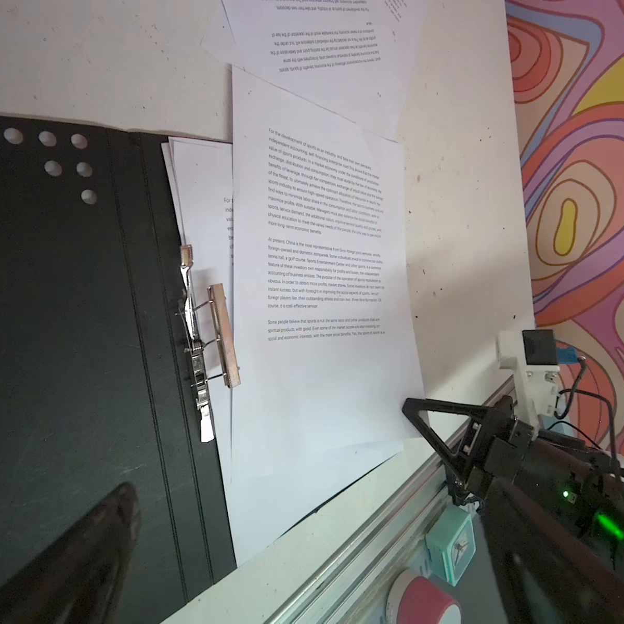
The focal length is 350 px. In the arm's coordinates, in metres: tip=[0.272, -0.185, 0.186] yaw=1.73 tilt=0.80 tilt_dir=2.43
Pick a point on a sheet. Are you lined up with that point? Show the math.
Sheet: at (322, 328)
Spot straight below the gripper: (140, 395)
Gap right in the picture ≈ 0.157 m
Gap up in the picture ≈ 0.038 m
Picture right, in the arm's axes = (cos(yaw), sin(yaw)) = (cos(1.73), sin(1.73)) = (-0.159, 0.987)
Picture up, in the arm's axes = (-sin(yaw), cos(yaw)) = (-0.987, -0.159)
Move = gap right × picture right + gap up × picture up = 0.157 × (-0.159, 0.987) + 0.038 × (-0.987, -0.159) = (-0.062, 0.149) m
Target = tip + move = (0.272, -0.185) + (-0.062, 0.149) = (0.210, -0.036) m
Distance to move = √((-0.062)² + 0.149²) = 0.161 m
Lined up (within 0.02 m)? 0.161 ≥ 0.02, so no
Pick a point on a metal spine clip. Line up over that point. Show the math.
Metal spine clip: at (218, 300)
Spot straight below the gripper: (140, 395)
Gap right in the picture ≈ 0.044 m
Gap up in the picture ≈ 0.059 m
Picture right, in the arm's axes = (cos(yaw), sin(yaw)) = (cos(1.73), sin(1.73)) = (-0.159, 0.987)
Picture up, in the arm's axes = (-sin(yaw), cos(yaw)) = (-0.987, -0.159)
Move = gap right × picture right + gap up × picture up = 0.044 × (-0.159, 0.987) + 0.059 × (-0.987, -0.159) = (-0.065, 0.034) m
Target = tip + move = (0.272, -0.185) + (-0.065, 0.034) = (0.207, -0.151) m
Distance to move = √((-0.065)² + 0.034²) = 0.073 m
Lined up before the move (within 0.02 m)? 0.073 ≥ 0.02, so no
